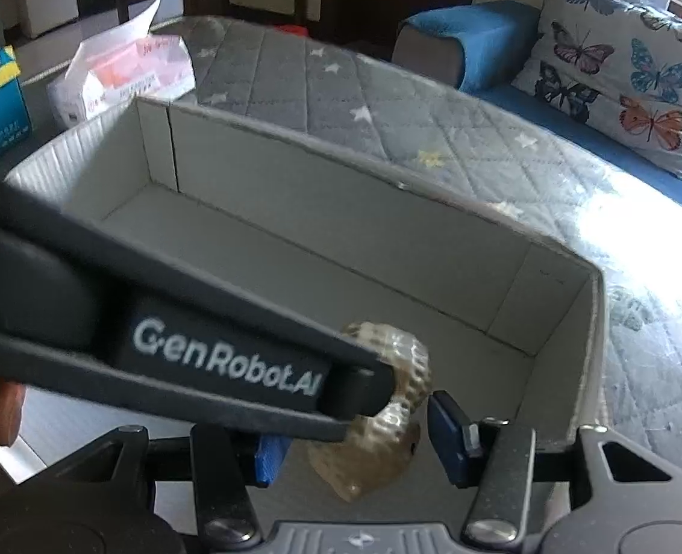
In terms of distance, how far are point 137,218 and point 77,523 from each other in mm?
243

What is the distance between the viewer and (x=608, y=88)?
105.9 cm

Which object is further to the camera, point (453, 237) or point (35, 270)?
point (453, 237)

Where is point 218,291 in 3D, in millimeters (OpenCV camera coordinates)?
(-16, 2, 56)

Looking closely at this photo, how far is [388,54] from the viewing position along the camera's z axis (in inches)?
80.72

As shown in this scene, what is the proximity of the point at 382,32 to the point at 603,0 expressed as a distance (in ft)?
4.345

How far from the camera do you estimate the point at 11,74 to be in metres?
0.297

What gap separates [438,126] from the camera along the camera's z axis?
0.365 metres

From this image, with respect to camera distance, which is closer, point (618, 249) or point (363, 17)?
point (618, 249)

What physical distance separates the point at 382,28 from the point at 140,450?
96.02 inches

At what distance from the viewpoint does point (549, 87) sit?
114.6 cm

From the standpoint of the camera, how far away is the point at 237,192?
0.828 feet

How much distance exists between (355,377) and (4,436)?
3.21 inches

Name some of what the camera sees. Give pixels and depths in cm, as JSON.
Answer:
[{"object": "toy", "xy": [373, 453], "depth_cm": 14.1}, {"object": "white plastic packet", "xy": [126, 74], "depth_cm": 32.6}]

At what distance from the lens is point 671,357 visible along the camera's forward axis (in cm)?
21.3

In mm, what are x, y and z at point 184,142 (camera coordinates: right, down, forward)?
(-93, -80, 245)

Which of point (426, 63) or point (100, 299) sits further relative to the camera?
point (426, 63)

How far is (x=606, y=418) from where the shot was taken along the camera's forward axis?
18.8 centimetres
